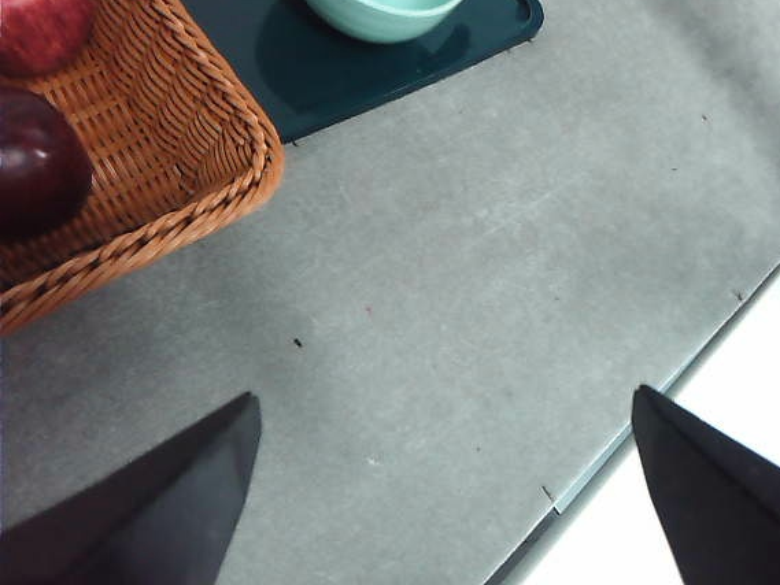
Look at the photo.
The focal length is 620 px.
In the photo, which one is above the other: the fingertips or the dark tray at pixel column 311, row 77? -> the dark tray at pixel column 311, row 77
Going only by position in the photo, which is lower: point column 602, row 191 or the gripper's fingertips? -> the gripper's fingertips
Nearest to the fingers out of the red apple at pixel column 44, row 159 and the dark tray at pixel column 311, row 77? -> the red apple
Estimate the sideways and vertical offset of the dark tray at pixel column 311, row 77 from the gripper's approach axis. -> left by 8.8 cm and up by 4.0 cm
